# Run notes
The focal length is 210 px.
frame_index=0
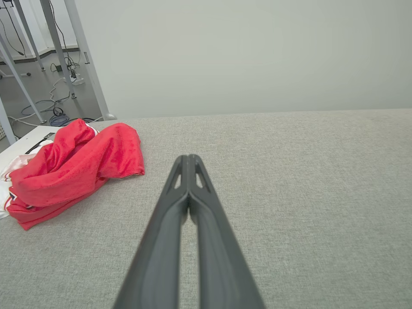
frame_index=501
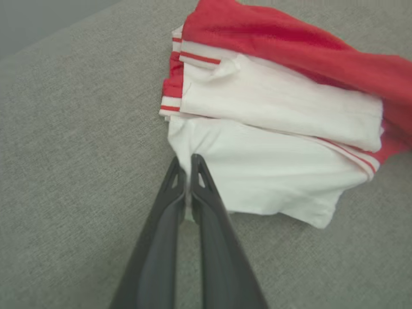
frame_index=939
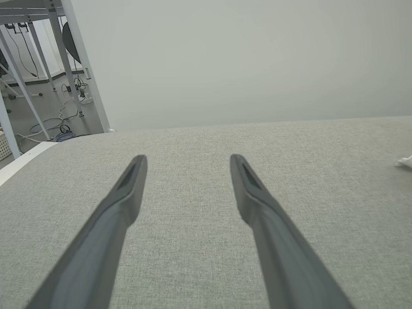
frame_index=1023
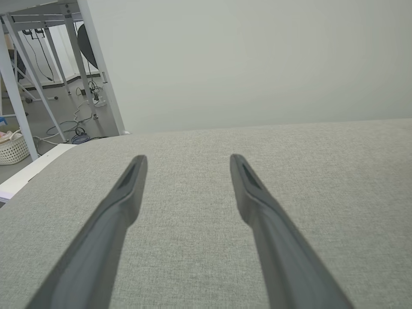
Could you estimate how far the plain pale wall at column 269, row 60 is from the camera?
I'd estimate 23.0 inches.

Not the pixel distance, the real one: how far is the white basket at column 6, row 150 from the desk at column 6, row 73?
The distance is about 18.4 inches.

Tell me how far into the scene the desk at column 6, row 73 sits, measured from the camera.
Roughly 29.5 inches from the viewpoint.

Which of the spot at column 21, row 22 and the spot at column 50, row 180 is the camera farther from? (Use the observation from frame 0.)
The spot at column 21, row 22, by depth.

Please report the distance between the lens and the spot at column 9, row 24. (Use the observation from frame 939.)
63.4 inches.

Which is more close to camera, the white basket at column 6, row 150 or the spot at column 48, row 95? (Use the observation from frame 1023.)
the white basket at column 6, row 150

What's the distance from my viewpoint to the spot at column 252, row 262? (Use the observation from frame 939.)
It's roughly 7.7 inches from the lens.

